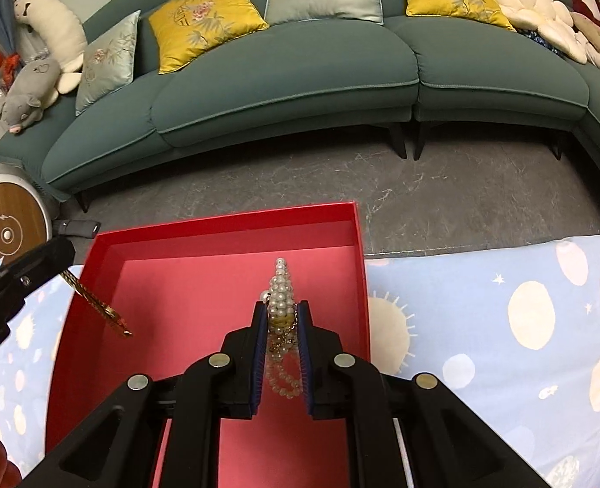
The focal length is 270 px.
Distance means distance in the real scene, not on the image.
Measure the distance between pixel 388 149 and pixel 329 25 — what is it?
44.2cm

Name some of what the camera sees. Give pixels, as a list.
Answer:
- pearl necklace (280, 282)
- gold band (100, 305)

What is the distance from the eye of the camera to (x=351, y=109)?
1.883ft

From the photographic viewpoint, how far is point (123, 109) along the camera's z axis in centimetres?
63.4

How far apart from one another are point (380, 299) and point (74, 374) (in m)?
0.262

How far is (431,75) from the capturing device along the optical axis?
0.475 meters

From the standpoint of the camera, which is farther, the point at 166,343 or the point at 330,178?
the point at 330,178

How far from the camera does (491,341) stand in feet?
0.460

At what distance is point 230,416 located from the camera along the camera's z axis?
6.5cm

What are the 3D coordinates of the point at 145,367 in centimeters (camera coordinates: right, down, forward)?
(-12.4, 10.2, 17.6)

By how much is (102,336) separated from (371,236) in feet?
1.962

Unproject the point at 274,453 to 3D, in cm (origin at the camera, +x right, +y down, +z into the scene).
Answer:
(-1.3, 13.2, 13.1)

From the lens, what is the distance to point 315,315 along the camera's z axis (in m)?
0.179

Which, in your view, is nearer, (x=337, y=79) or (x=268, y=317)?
(x=268, y=317)

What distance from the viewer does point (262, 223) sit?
0.609ft

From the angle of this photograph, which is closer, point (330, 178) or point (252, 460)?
point (252, 460)

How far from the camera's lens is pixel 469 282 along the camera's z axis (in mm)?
167

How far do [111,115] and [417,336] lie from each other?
0.965 meters
